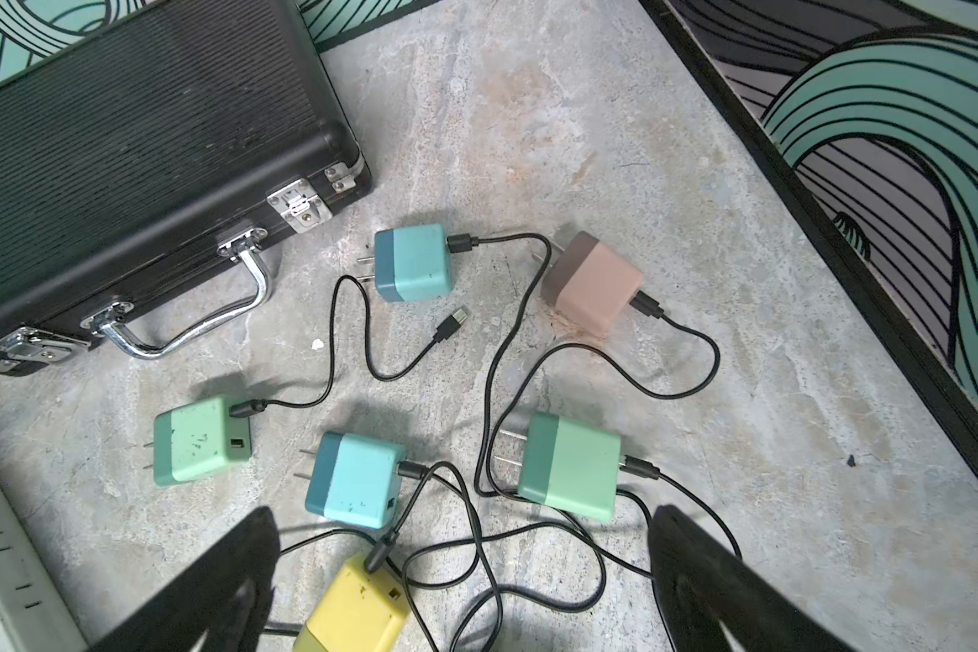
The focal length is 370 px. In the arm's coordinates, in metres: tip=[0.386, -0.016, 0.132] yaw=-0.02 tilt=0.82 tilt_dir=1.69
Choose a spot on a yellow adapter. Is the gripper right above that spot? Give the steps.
Yellow adapter: at (361, 614)
Spot straight below the gripper: (488, 492)
Offset right in the image ≈ -0.063 m
Offset up in the image ≈ -0.052 m
Image right, in the arm's axes = (cos(yaw), sin(yaw)) = (cos(-0.02), sin(-0.02)) = (1.000, -0.020)
Image up, in the arm's axes = (-sin(yaw), cos(yaw)) = (0.020, 1.000)
Move = offset right × image right + offset up × image up = -0.063 × (1.000, -0.020) + (-0.052) × (0.020, 1.000) = (-0.064, -0.051) m
Goal = tip + move = (0.386, -0.016) + (-0.064, -0.051) = (0.322, -0.067) m
Distance to move = √((-0.064)² + (-0.051)²) = 0.082 m
Lined up (within 0.02 m)? 0.082 ≥ 0.02, so no
